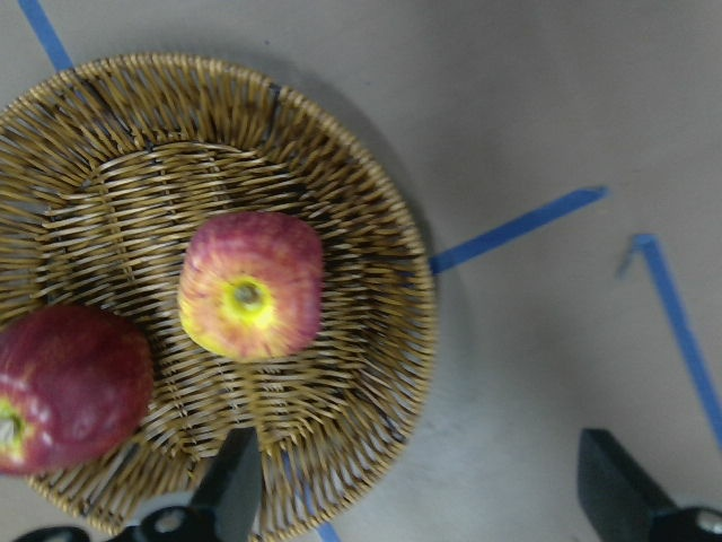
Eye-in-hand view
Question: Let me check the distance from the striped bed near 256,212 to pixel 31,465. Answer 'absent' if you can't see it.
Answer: absent

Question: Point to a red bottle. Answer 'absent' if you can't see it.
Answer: absent

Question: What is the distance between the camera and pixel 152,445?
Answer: 27.0 centimeters

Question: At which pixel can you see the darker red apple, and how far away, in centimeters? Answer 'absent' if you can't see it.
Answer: 69,384, 20.9 centimeters

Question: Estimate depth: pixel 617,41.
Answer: 23.7 centimeters

